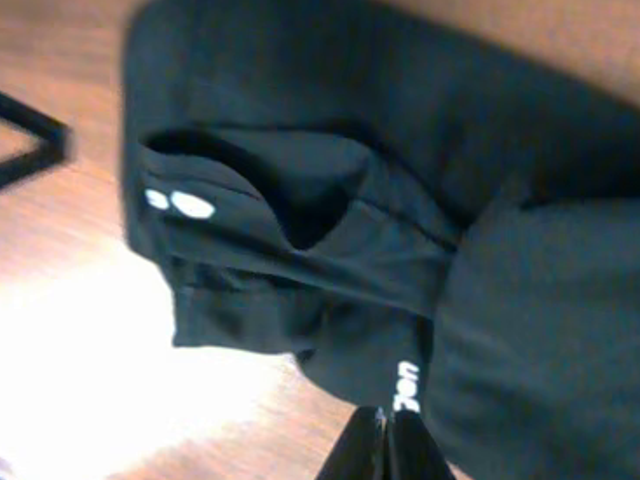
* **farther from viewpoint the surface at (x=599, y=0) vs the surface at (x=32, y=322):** surface at (x=32, y=322)
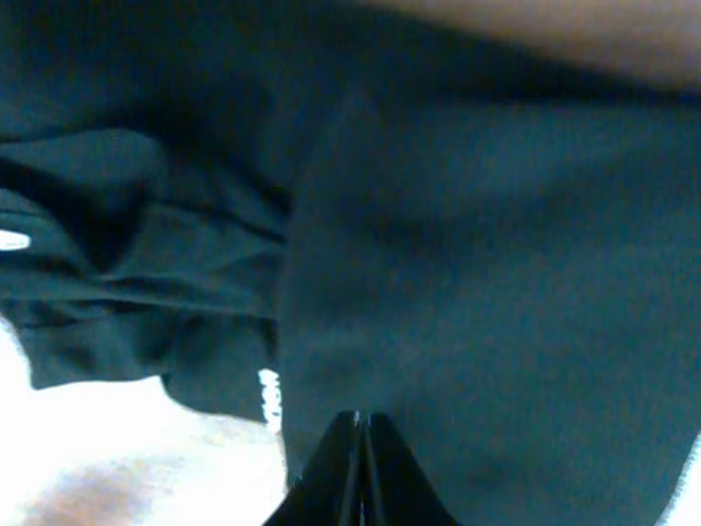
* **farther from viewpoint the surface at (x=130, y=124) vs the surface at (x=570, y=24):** surface at (x=130, y=124)
